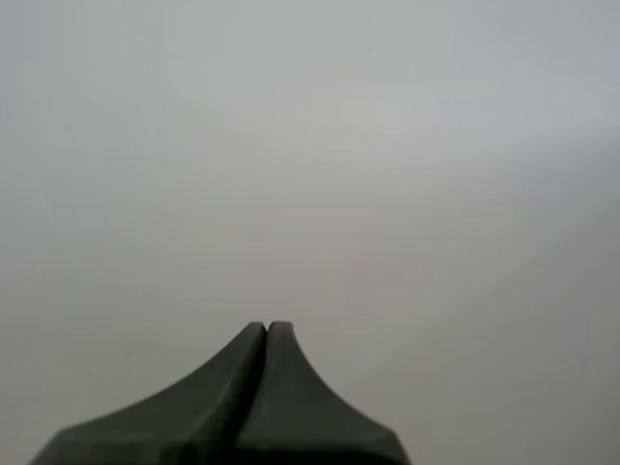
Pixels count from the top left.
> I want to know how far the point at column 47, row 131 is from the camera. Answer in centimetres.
40.5 centimetres
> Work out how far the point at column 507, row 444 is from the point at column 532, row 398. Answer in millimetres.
56 millimetres
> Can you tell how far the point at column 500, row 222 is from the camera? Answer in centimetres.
39.4 centimetres
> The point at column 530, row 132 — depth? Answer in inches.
15.5 inches
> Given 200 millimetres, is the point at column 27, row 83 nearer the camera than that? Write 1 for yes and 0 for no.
0
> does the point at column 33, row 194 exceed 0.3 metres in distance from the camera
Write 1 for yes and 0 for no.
1
